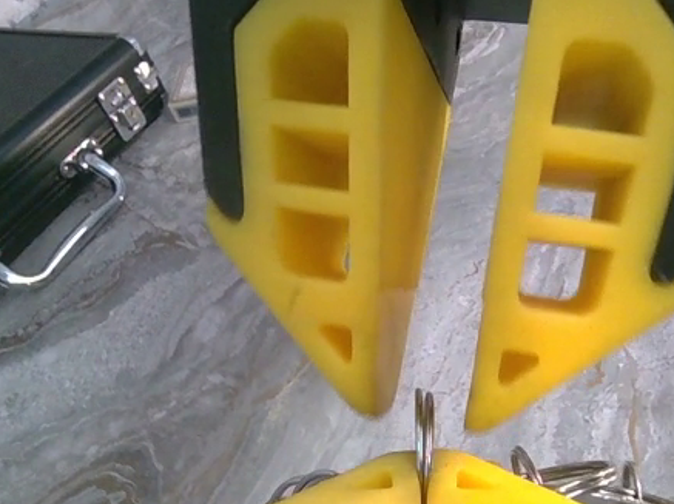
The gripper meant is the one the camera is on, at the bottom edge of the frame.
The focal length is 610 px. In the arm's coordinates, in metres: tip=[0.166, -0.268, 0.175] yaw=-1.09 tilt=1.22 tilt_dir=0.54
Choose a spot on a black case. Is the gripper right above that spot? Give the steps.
Black case: pixel (5, 100)
Spot straight below the gripper: below the image
Gap right in the image ≈ -0.294 m
Gap up in the image ≈ 0.317 m
Image right, in the arm's axes = (cos(yaw), sin(yaw)) = (cos(-1.09), sin(-1.09)) = (0.462, -0.887)
Image up, in the arm's axes = (-sin(yaw), cos(yaw)) = (0.887, 0.462)
Move = gap right * image right + gap up * image up = -0.294 * (0.462, -0.887) + 0.317 * (0.887, 0.462) = (0.145, 0.407) m
Goal = tip + move = (0.166, -0.268) + (0.145, 0.407) = (0.311, 0.139) m
Length of the move = sqrt(0.145^2 + 0.407^2) = 0.432 m
Lined up (within 0.02 m)? 0.432 >= 0.02, so no
